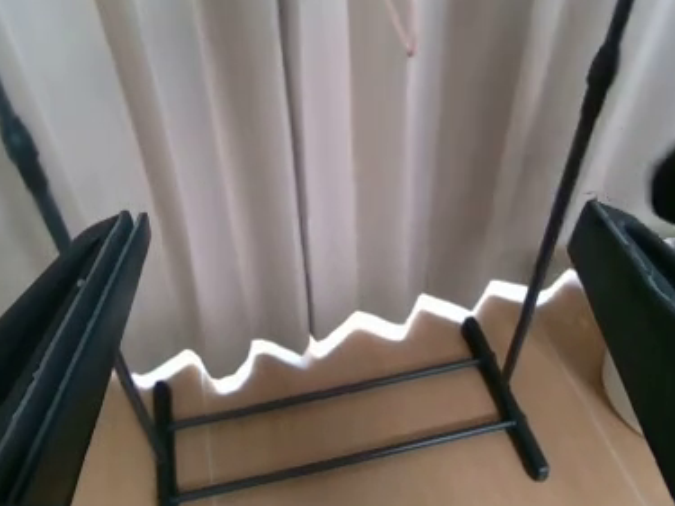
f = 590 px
**Question:** How far away does the spot at pixel (x=197, y=256) sit from the point where this was shot, in cm? Use a full sentence.
**Answer:** The camera is separated from the spot at pixel (x=197, y=256) by 112.1 cm.

**Question:** Measured from the camera, is the spot at pixel (x=576, y=443) farther than the spot at pixel (x=499, y=6)? (yes/no)
**Answer:** Yes.

**Question:** How far back from the lens is the spot at pixel (x=630, y=53), in cm? Use a full sentence.
**Answer:** The distance from the camera to the spot at pixel (x=630, y=53) comes out to 104.4 cm.

**Question:** Work out how far the spot at pixel (x=623, y=47) is from the camera's viewpoint. Report lengths in cm. Use a full sentence.
**Answer:** Relative to the camera, the spot at pixel (x=623, y=47) sits at a depth of 104.0 cm.

